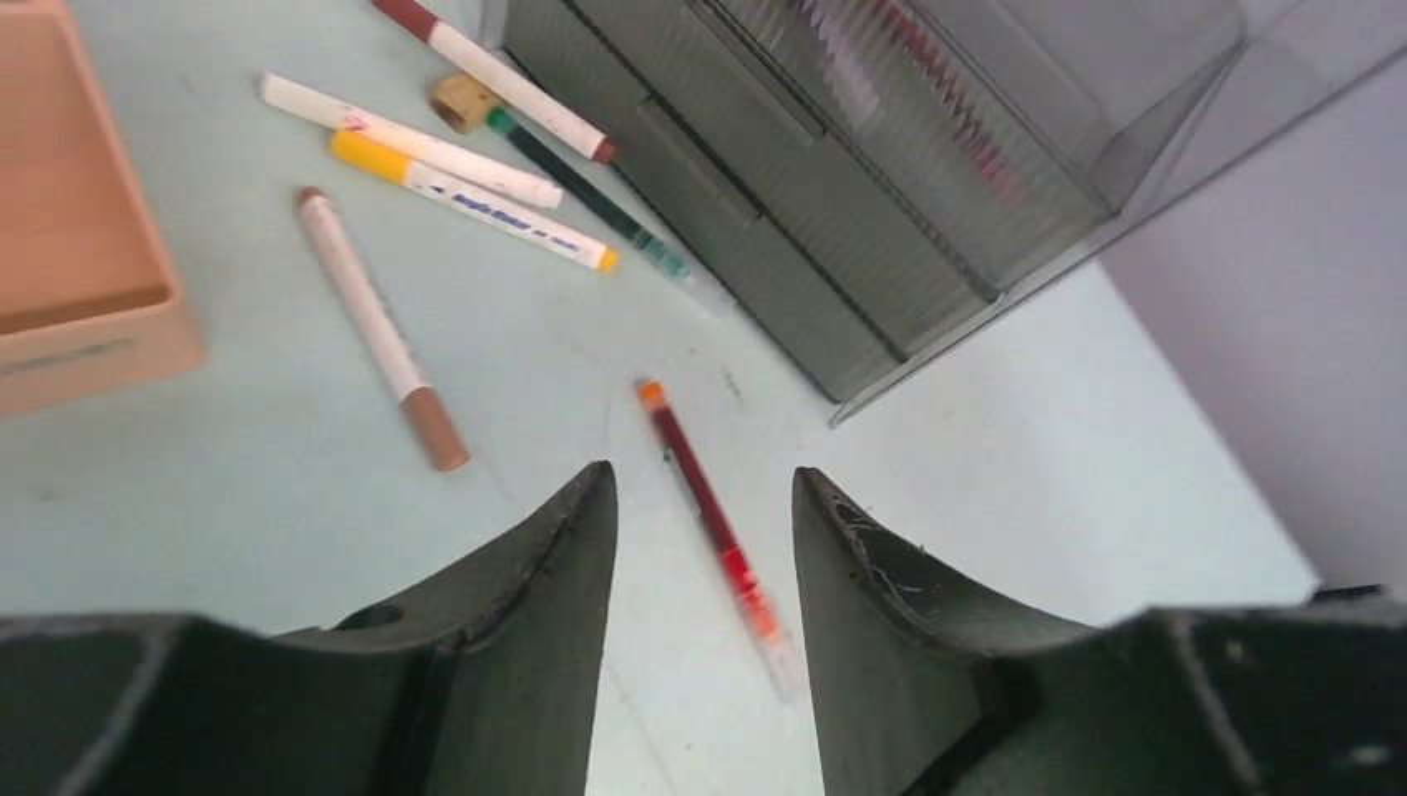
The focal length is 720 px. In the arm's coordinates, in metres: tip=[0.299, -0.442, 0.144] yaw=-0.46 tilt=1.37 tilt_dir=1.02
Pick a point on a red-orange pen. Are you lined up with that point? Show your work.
Red-orange pen: pixel (774, 642)
Going straight down, the gripper lands at: (550, 601)
Gap right in the image ≈ 0.090 m
Gap up in the image ≈ -0.010 m
Image right, in the arm's axes = (cos(yaw), sin(yaw)) = (cos(-0.46), sin(-0.46)) = (0.896, -0.444)
Image up, in the arm's axes = (-sin(yaw), cos(yaw)) = (0.444, 0.896)
Move = gap right × image right + gap up × image up = 0.090 × (0.896, -0.444) + (-0.010) × (0.444, 0.896) = (0.076, -0.049) m
Target = tip + move = (0.299, -0.442) + (0.076, -0.049) = (0.375, -0.491) m
Distance to move = √(0.076² + (-0.049)²) = 0.090 m
Lined up (within 0.02 m)? 0.090 ≥ 0.02, so no
